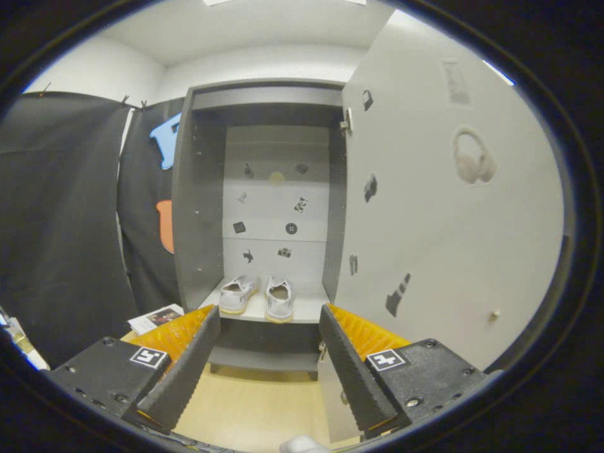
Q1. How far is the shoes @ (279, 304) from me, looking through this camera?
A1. about 44.1 cm

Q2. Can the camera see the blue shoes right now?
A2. no

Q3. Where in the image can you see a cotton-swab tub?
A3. not in this picture

